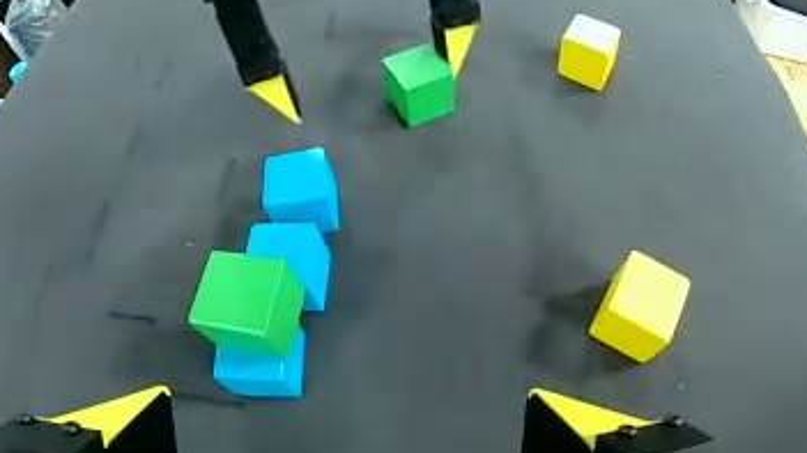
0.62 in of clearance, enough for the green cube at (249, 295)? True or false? False
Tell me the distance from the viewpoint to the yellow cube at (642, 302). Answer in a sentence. The image puts the yellow cube at (642, 302) at a depth of 6.3 in.
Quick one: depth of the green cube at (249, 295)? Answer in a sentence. The green cube at (249, 295) has a depth from the camera of 6.5 in.
